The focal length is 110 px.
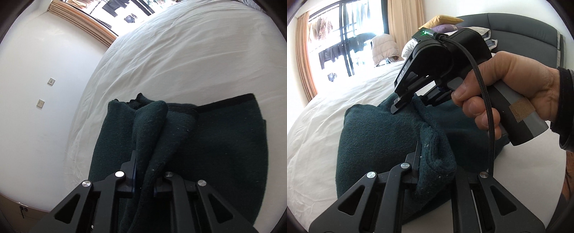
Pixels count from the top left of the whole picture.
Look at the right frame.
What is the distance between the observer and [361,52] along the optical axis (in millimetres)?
2087

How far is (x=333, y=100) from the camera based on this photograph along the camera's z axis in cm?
54.7

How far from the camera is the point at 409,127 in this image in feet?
0.46

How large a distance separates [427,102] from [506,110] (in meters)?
0.11

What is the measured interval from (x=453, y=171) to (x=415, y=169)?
0.03 m

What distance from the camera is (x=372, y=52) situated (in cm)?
172.9

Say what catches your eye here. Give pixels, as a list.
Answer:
- white bed (332, 111)
- dark green fleece garment (373, 136)

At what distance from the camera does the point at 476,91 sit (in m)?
0.10

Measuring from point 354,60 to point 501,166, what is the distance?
3082mm

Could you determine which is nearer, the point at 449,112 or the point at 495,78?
the point at 495,78

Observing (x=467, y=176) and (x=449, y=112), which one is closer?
(x=467, y=176)

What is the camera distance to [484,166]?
14.9cm

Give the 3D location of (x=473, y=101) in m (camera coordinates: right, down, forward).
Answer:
(0.046, -0.014, 0.103)

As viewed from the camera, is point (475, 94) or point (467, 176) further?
point (475, 94)

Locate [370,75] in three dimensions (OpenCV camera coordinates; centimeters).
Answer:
(-58.6, -41.5, 96.9)

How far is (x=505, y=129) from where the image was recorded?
95 mm

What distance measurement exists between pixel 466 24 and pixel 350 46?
2560 millimetres

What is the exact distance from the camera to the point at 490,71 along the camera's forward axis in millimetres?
87
